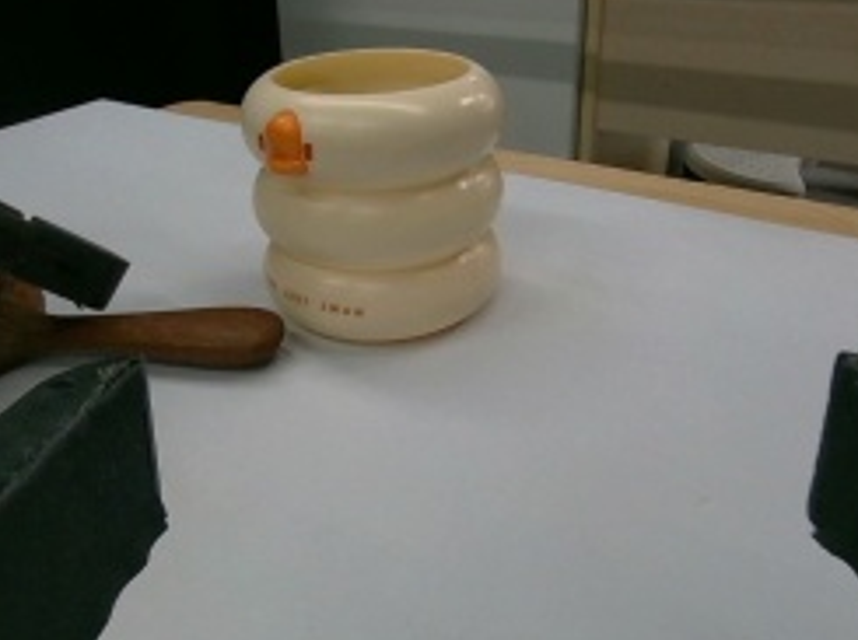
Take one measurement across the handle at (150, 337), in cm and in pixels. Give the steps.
Real size: about 9.7 cm
Edges: (43, 337), (281, 337)
Size in pixels = 281 - 43 = 238 px
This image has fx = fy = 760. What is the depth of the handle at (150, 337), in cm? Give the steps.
Distance from the camera = focal length * real size / size in pixels = 760 * 9.7 / 238 = 31.0 cm
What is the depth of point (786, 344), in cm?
30.0
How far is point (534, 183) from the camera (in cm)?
46.2
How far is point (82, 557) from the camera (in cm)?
8.0
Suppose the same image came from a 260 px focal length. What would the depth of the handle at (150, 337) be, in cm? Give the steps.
Distance from the camera = focal length * real size / size in pixels = 260 * 9.7 / 238 = 10.6 cm
